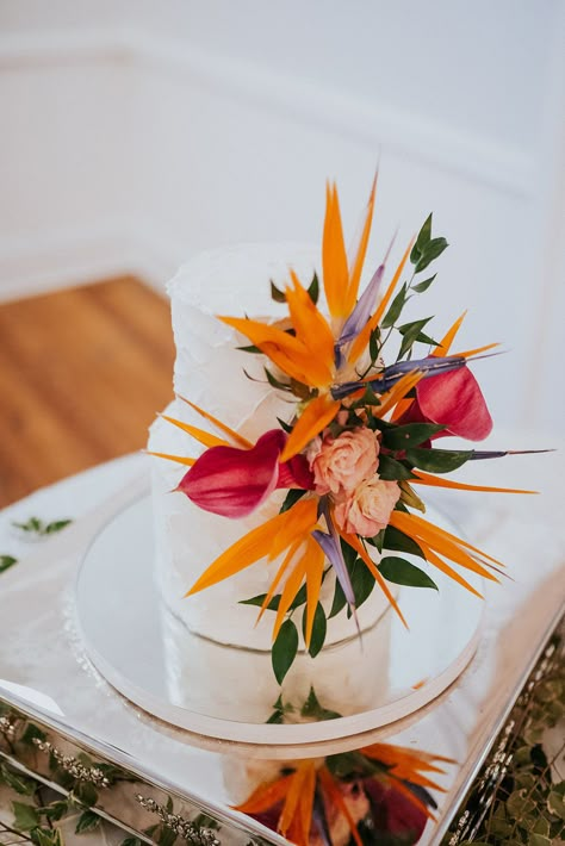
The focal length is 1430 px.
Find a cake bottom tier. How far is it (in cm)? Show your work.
Location: (205, 545)
Opposite edges: (150, 447), (336, 642)
Size in pixels = √((336 − 150)² + (642 − 447)²) = 269 px
Real size ≈ 22.9 cm
Depth = focal length × real size / size in pixels = 1430 × 22.9 / 269 = 121.7 cm
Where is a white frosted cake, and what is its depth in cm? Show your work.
Location: (246, 416)
Opposite edges: (224, 248), (231, 645)
Size in pixels = √((231 − 224)² + (645 − 248)²) = 397 px
Real size ≈ 32.4 cm
Depth = focal length × real size / size in pixels = 1430 × 32.4 / 397 = 116.7 cm
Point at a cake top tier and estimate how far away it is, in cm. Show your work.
Location: (241, 277)
Opposite edges: (169, 294), (320, 257)
Size in pixels = √((320 − 169)² + (294 − 257)²) = 155 px
Real size ≈ 12.5 cm
Depth = focal length × real size / size in pixels = 1430 × 12.5 / 155 = 115.3 cm
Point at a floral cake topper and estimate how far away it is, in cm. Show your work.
Location: (347, 440)
Opposite edges: (279, 683), (376, 179)
Size in pixels = √((376 − 279)² + (683 − 179)²) = 513 px
Real size ≈ 38.6 cm
Depth = focal length × real size / size in pixels = 1430 × 38.6 / 513 = 107.6 cm
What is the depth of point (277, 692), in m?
1.192
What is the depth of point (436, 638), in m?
1.257
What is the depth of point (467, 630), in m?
1.271
